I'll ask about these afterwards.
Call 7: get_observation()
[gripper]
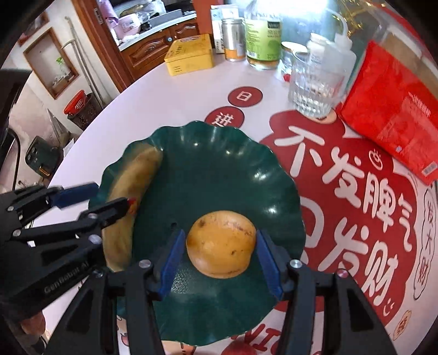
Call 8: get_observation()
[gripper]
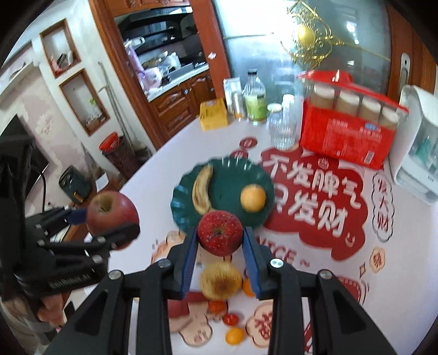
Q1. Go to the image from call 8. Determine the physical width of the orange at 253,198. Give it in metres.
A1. 0.055 metres

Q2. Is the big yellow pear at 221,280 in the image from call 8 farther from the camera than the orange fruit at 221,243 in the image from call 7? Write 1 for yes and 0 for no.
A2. 1

